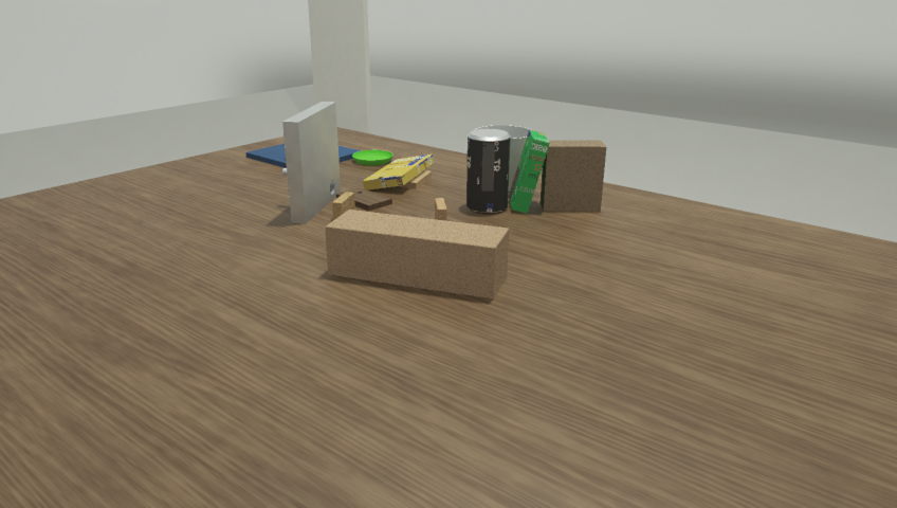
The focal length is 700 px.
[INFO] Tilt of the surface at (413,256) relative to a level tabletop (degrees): 90 degrees
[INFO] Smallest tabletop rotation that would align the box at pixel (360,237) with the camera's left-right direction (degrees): 18 degrees
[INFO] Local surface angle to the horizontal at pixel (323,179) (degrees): 90 degrees
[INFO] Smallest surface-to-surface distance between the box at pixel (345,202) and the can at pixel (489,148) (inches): 7 inches
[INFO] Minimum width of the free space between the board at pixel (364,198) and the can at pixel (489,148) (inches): 5 inches
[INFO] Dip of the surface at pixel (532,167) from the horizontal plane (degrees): 90 degrees
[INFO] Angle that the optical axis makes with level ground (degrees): 23 degrees
